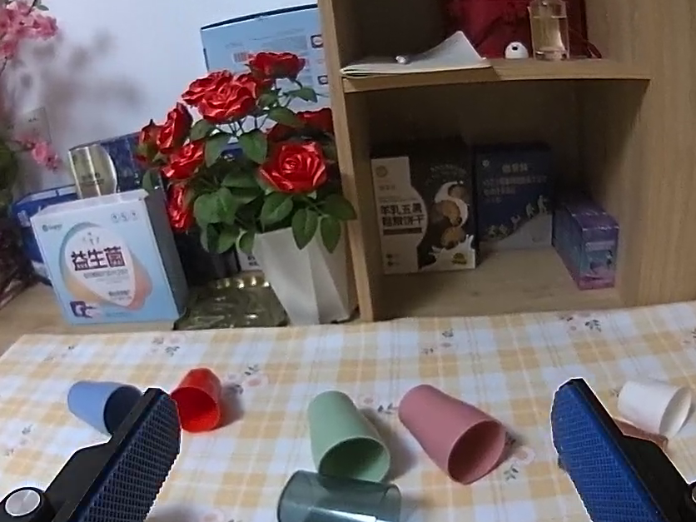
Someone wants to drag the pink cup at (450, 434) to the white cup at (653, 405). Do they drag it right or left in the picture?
right
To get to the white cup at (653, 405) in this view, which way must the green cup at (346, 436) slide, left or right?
right
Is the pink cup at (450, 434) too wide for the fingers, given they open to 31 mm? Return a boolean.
True
